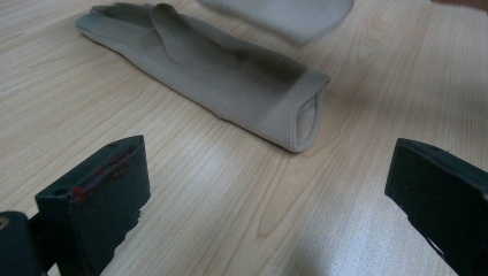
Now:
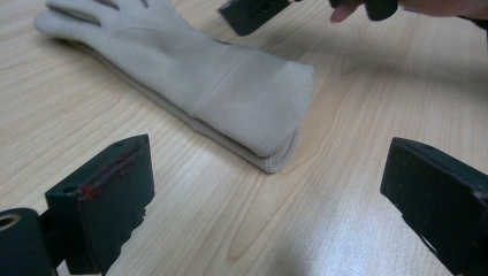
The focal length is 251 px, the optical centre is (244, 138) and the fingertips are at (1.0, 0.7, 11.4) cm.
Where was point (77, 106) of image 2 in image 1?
[104, 98]
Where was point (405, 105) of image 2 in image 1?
[424, 89]
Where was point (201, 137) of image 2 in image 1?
[225, 123]
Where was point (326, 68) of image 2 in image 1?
[342, 56]
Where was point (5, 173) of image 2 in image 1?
[42, 160]
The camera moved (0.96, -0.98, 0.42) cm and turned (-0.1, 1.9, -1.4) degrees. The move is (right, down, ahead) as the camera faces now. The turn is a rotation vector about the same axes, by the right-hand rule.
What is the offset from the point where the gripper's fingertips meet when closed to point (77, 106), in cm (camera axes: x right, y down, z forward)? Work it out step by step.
Match in image 1: (104, 98)
Lens distortion: small
Without the rotation = (104, 98) rotated by (0.1, -1.9, 1.4) degrees = (94, 93)
Shift in x = 94 − 77 = 17 px
Pixels from centre = 94 − 244 = -150 px
Depth = (focal length × move right − pixels from centre × move ahead) ÷ shift = (251 × 0.96 − (-150) × 0.42) ÷ 17 = (240.96 − (-63)) ÷ 17 = 303.96 ÷ 17 = 17.9 cm
Right of the camera = (x − centre x) × depth ÷ focal length = (77 − 244) × 17.9 ÷ 251 = -11.9 cm
Down from the camera = (y − centre y) × depth ÷ focal length = (106 − 138) × 17.9 ÷ 251 = -2.3 cm
Offset = (right, down, depth) − fingertips = (-11.9, -2.3, 17.9) − (1.0, 0.7, 11.4) = (-12.9, -3.0, 6.5) cm
Between the fingers? no
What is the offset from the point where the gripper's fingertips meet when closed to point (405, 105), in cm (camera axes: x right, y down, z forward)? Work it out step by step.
Match in image 1: (424, 89)
Lens distortion: small
Without the rotation = (424, 89) rotated by (0.1, -1.9, 1.4) degrees = (413, 94)
Shift in y = 94 − 105 = -11 px
Pixels from centre = 94 − 138 = -44 px
Depth = (focal length × move down − pixels from centre × move ahead) ÷ shift = (251 × (-0.98) − (-44) × 0.42) ÷ (-11) = (-245.98 − (-18.48)) ÷ (-11) = -227.5 ÷ (-11) = 20.7 cm
Right of the camera ≈ 13.5 cm
Down from the camera ≈ -2.8 cm
Offset = (right, down, depth) − fingertips = (13.5, -2.8, 20.7) − (1.0, 0.7, 11.4) = (12.5, -3.5, 9.3) cm
Between the fingers? no
